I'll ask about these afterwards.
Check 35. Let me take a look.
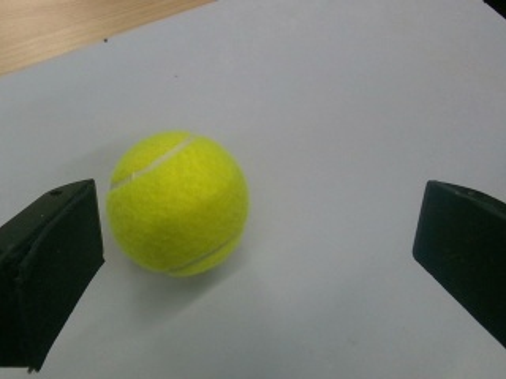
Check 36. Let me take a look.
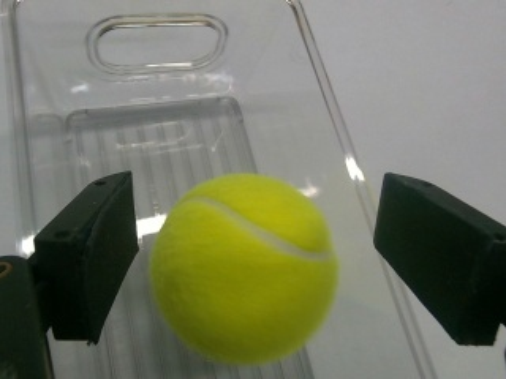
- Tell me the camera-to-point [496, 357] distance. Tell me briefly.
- Looks like 0.198 metres.
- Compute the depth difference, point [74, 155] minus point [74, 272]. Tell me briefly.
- Point [74, 155] is farther by 0.102 metres.
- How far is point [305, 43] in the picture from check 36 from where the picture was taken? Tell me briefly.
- It's about 0.230 metres away.
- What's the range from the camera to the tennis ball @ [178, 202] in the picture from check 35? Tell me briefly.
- 0.130 metres from the camera.
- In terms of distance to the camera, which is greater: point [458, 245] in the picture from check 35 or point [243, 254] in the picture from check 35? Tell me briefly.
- Point [243, 254] in the picture from check 35 is further away.
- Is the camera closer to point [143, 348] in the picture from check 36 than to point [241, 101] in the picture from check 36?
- yes
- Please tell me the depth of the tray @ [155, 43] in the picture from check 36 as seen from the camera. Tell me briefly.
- 0.200 metres or so.
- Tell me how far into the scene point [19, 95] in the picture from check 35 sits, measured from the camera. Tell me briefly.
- 0.198 metres from the camera.
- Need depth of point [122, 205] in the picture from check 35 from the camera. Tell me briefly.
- It's roughly 0.134 metres from the lens.
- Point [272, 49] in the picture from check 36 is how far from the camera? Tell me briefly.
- Roughly 0.221 metres.
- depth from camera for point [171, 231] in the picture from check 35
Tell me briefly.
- 0.131 metres, roughly.
